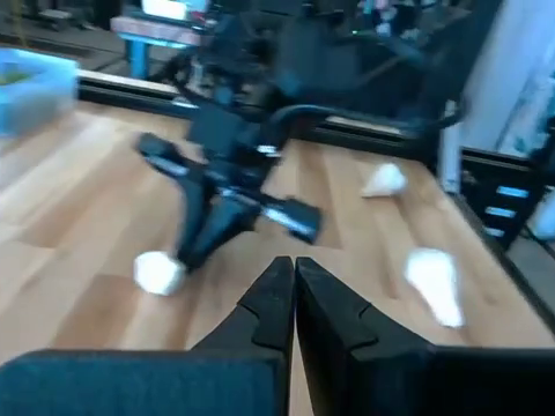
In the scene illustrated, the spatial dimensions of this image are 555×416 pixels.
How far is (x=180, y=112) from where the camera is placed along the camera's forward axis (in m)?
0.632

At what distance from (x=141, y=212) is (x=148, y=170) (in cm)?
9.4

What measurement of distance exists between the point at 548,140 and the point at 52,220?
0.784 metres

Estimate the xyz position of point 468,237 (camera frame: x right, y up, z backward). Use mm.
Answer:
(235, -36, -468)

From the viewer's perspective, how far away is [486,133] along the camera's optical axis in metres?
3.144

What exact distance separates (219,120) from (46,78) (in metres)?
0.379

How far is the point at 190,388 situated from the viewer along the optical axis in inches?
1.38

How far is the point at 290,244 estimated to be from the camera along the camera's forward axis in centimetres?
38.5

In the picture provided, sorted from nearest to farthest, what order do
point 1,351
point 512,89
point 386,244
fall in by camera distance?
point 1,351 → point 386,244 → point 512,89

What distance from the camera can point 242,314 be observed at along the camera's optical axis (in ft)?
0.227

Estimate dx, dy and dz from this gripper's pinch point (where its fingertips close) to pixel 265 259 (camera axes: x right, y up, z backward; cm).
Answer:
(-1.8, -2.9, -24.8)

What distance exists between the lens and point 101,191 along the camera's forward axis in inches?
15.84

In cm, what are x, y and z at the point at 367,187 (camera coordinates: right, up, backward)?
(11.9, 2.7, -50.7)

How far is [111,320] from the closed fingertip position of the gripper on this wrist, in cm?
20.8

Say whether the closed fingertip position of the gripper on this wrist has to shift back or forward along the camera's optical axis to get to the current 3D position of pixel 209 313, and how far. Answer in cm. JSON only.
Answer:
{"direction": "forward", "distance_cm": 17.7}

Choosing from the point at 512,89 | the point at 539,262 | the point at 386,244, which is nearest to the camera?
the point at 386,244

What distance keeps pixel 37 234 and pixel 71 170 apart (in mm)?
124

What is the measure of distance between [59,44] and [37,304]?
488.1cm

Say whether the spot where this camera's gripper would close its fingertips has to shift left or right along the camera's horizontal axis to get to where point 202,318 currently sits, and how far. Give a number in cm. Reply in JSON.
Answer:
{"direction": "left", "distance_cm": 6.3}

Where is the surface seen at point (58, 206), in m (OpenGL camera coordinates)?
(-0.219, 0.002, -0.363)

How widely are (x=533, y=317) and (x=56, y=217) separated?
463 mm

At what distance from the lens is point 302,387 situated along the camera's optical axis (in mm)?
249

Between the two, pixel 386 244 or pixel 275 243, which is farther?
pixel 386 244

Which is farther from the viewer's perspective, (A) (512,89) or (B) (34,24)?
(B) (34,24)

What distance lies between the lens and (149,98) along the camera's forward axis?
2.102 feet

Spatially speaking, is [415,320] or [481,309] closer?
[415,320]

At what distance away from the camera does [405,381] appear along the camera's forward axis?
0.139 ft
